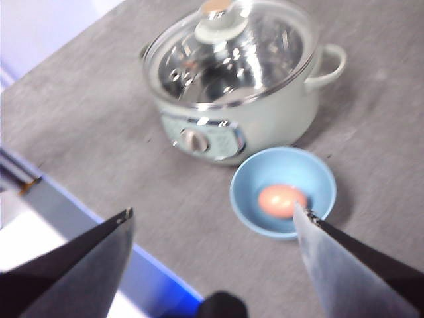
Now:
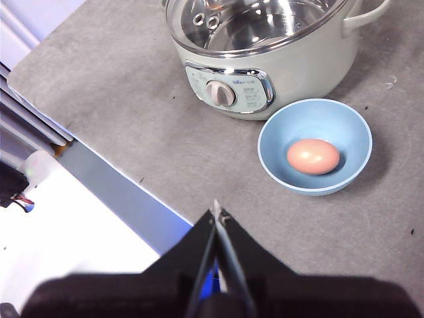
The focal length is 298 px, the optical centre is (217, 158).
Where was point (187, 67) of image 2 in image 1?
[162, 116]
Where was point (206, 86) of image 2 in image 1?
[181, 133]
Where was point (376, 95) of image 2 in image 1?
[337, 144]
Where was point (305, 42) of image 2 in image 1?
[271, 98]
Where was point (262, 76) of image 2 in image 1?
[234, 126]
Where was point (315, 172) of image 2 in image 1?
[285, 216]
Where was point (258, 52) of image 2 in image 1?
[229, 106]
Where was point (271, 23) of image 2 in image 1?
[240, 77]
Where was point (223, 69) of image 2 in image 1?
[197, 119]
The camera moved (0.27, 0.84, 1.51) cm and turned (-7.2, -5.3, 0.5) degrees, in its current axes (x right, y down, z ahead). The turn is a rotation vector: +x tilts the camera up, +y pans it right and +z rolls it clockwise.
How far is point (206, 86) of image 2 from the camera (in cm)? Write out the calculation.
Match in image 1: (181, 133)
Lens distortion: small
Without the rotation = (181, 133) rotated by (7.2, 5.3, -0.5) degrees = (208, 95)
Disparity in y = 95 - 86 = 9 px, too small to triangulate
Estimated depth: about 37.1 cm
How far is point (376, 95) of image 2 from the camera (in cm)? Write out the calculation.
Match in image 1: (337, 144)
Lens distortion: small
Without the rotation = (337, 144) rotated by (7.2, 5.3, -0.5) degrees = (372, 103)
Disparity in y = 103 - 95 = 8 px, too small to triangulate
Estimated depth: about 40.0 cm
